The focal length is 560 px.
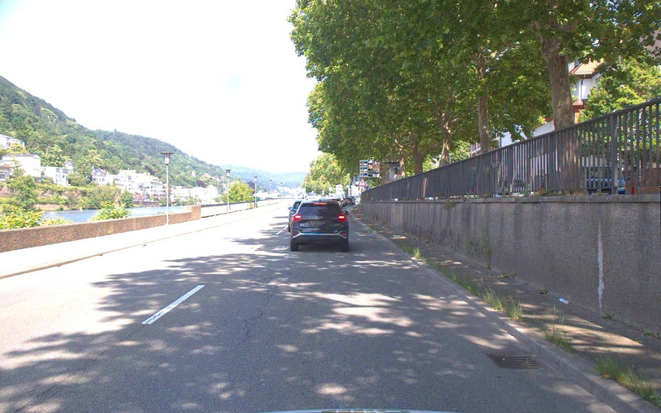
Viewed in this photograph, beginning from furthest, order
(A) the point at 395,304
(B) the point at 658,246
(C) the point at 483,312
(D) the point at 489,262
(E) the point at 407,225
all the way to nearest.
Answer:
(E) the point at 407,225
(D) the point at 489,262
(A) the point at 395,304
(C) the point at 483,312
(B) the point at 658,246

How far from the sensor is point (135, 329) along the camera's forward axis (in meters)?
6.62

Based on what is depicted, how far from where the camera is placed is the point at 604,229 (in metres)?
7.06

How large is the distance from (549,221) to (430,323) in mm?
2986

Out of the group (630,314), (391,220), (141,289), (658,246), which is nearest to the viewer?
(658,246)

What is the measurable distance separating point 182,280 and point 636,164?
786cm

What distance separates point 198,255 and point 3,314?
8084 mm

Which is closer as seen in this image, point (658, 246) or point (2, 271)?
point (658, 246)

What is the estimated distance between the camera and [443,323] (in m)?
7.11

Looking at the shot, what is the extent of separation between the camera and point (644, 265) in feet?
20.2

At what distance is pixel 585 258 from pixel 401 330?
9.32ft

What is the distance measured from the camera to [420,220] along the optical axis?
20.9 metres

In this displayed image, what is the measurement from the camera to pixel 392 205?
97.4 feet

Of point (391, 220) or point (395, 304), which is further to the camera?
point (391, 220)

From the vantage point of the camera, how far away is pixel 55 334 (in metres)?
6.42

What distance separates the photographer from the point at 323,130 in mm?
53447

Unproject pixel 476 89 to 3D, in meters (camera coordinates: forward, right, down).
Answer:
(24.55, 6.21, -4.76)

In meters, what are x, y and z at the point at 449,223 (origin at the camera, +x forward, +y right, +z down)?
(16.03, 3.26, 0.56)

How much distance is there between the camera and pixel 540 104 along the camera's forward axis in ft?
100

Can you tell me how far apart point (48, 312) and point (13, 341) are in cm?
183

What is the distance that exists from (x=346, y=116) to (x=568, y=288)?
108ft

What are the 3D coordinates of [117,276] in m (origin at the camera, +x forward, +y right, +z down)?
(11.52, -4.53, 1.44)

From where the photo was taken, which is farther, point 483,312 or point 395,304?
point 395,304
